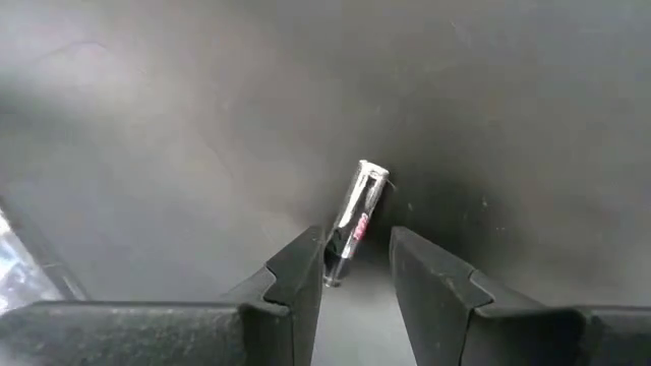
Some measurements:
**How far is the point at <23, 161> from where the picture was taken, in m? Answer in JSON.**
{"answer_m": 0.162}

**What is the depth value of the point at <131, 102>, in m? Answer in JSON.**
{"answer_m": 0.142}

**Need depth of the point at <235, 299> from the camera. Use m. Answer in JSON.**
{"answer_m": 0.061}

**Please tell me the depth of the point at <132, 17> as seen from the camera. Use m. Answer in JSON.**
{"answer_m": 0.141}

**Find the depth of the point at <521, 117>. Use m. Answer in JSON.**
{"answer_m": 0.103}

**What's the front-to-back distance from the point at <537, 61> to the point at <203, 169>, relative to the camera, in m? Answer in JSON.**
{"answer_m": 0.032}

